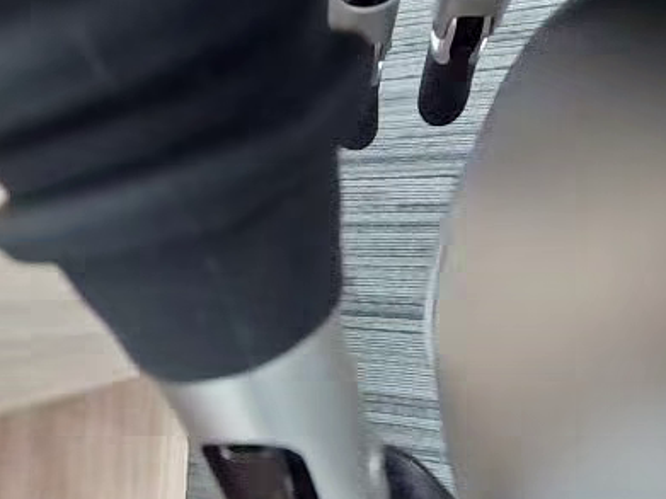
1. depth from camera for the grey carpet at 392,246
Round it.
63 cm.
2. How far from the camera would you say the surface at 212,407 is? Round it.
6 cm.
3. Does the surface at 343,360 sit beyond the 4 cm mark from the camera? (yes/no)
Yes.
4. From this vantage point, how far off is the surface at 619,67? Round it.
8 cm.
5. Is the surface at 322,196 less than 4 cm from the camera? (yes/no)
No.
